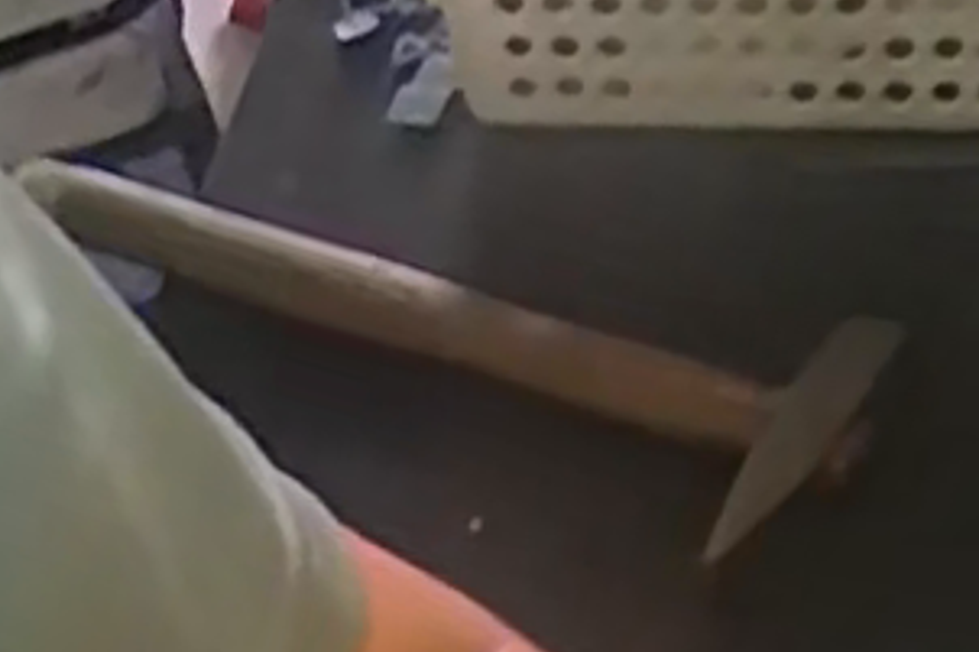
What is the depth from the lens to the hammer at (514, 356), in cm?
53.4
